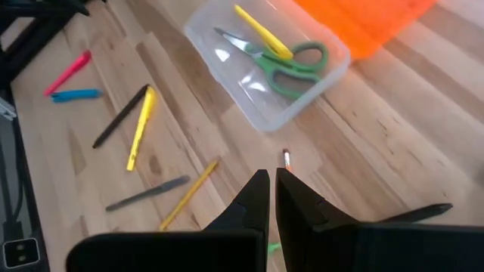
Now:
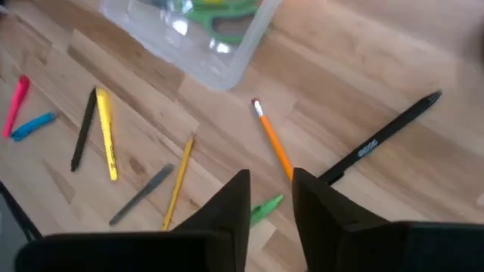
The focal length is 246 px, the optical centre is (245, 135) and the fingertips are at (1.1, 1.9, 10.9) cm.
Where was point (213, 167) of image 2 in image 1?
[225, 192]
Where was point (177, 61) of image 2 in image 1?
[231, 91]
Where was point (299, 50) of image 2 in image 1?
[339, 123]
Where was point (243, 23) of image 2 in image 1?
[301, 85]
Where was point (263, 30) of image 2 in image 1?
[315, 96]
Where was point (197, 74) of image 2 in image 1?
[244, 109]
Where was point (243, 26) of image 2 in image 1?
[301, 87]
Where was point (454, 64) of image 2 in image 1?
[470, 187]
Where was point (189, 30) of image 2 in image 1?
[252, 72]
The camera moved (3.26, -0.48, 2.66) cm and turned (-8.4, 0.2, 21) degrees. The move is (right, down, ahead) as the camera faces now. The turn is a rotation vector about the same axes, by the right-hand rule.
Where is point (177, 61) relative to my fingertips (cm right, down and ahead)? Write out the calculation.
In image 1: (231, 91)
Lens distortion: small
With the camera's turn undone = (231, 91) rotated by (8.4, -0.2, -21) degrees = (208, 62)
Disparity in x = 208 - 177 = 31 px
Pixels from centre = 208 - 245 = -37 px
Depth = (focal length × move right - pixels from centre × move ahead) / disparity = (246 × 3.26 - (-37) × 2.66) / 31 = (801.96 - (-98.42)) / 31 = 900.38 / 31 = 29.0 cm
Right of the camera = (x - centre x) × depth / focal length = (177 - 245) × 29.0 / 246 = -8.0 cm
Down from the camera = (y - centre y) × depth / focal length = (61 - 135) × 29.0 / 246 = -8.7 cm
Offset = (right, down, depth) - fingertips = (-8.0, -8.7, 29.0) - (1.1, 1.9, 10.9) = (-9.1, -10.6, 18.1) cm
Between the fingers? no
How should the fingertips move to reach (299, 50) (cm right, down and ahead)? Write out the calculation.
In image 1: (339, 123)
Lens distortion: small
With the camera's turn undone = (339, 123) rotated by (8.4, -0.2, -21) degrees = (323, 53)
Disparity in x = 323 - 299 = 24 px
Pixels from centre = 323 - 245 = 78 px
Depth = (focal length × move right - pixels from centre × move ahead) / disparity = (246 × 3.26 - 78 × 2.66) / 24 = (801.96 - 207.48) / 24 = 594.48 / 24 = 24.8 cm
Right of the camera = (x - centre x) × depth / focal length = (299 - 245) × 24.8 / 246 = 5.4 cm
Down from the camera = (y - centre y) × depth / focal length = (50 - 135) × 24.8 / 246 = -8.6 cm
Offset = (right, down, depth) - fingertips = (5.4, -8.6, 24.8) - (1.1, 1.9, 10.9) = (4.3, -10.5, 13.9) cm
Between the fingers? no
